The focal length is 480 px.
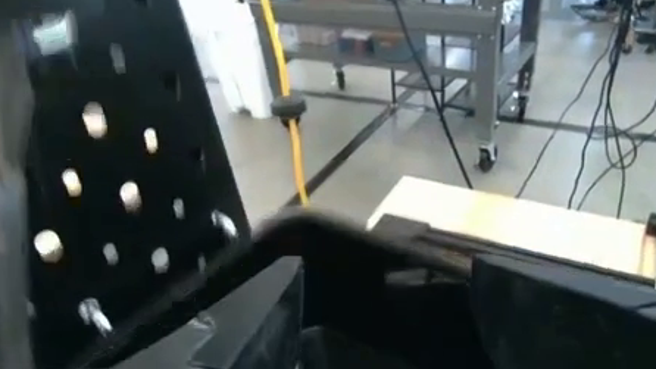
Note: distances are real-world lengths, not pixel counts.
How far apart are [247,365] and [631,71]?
3273mm

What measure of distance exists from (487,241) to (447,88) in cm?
217.9

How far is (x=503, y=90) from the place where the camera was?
2.109 m

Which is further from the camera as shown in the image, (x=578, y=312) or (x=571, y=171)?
(x=571, y=171)

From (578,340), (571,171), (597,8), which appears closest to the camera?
(578,340)

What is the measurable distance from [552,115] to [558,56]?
86.2cm

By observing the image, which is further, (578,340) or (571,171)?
(571,171)

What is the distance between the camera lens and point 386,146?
7.934 feet

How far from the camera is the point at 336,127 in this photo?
2.686 m

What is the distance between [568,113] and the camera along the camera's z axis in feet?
7.846

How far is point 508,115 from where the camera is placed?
244.4 cm

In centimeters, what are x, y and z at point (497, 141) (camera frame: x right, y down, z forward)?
(82.3, -20.5, 226.2)

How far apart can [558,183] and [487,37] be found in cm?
66.6

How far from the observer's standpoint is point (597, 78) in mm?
2688

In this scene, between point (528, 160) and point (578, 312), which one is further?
point (528, 160)

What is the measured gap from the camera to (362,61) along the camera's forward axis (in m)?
2.358

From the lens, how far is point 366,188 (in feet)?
6.960

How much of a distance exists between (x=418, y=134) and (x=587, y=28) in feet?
6.238

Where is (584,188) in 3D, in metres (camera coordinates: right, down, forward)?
(1.045, 0.018, 1.876)

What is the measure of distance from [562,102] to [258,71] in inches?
68.67

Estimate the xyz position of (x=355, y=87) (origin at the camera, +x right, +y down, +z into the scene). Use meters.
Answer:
(0.184, -0.632, 3.123)

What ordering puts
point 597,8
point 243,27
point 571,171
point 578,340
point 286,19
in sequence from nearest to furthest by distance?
point 578,340
point 571,171
point 286,19
point 243,27
point 597,8

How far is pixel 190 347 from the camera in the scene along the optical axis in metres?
0.064
